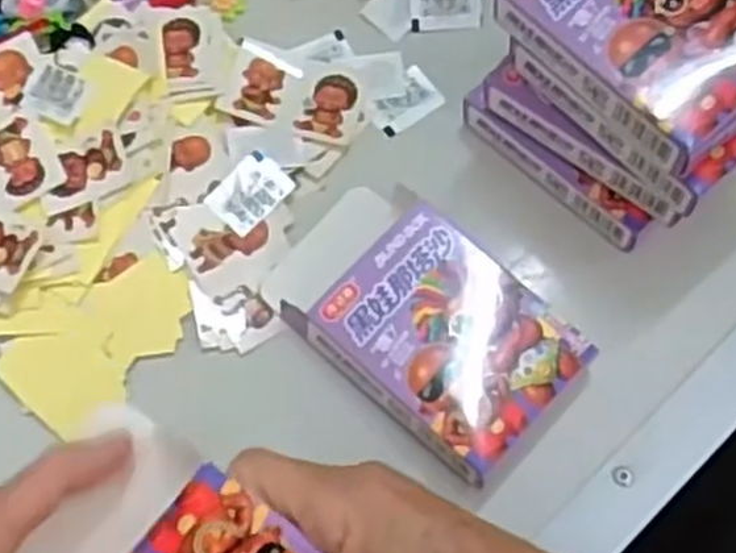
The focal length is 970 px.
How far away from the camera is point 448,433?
35.0 centimetres

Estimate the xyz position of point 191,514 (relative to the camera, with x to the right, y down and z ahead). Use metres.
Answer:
(-0.050, 0.068, 0.282)

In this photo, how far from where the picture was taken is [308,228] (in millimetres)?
408

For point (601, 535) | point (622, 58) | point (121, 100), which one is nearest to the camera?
point (622, 58)

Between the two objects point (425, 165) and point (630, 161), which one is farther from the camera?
point (425, 165)

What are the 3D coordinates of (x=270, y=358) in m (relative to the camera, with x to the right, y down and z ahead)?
(-0.039, 0.033, 0.391)

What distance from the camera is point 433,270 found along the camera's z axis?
37.4 centimetres

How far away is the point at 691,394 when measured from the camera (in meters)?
0.380

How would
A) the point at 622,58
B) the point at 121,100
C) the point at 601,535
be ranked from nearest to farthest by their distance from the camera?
1. the point at 622,58
2. the point at 601,535
3. the point at 121,100

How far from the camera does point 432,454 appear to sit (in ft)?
1.205

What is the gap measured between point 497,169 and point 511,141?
0.021m

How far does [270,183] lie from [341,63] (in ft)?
0.227

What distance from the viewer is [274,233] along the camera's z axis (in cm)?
40.6

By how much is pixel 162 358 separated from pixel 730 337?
8.93 inches

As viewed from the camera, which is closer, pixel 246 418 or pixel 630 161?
pixel 630 161

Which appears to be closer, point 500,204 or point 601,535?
point 601,535

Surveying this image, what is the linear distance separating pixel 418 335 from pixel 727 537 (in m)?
0.298

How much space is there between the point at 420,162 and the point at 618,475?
15.3cm

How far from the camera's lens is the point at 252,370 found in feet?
1.283

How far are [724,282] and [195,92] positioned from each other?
23.8 centimetres

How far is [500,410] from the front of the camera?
0.353 meters

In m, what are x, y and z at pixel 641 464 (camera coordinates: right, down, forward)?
(0.103, 0.071, 0.369)

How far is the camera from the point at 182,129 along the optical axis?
16.55 inches
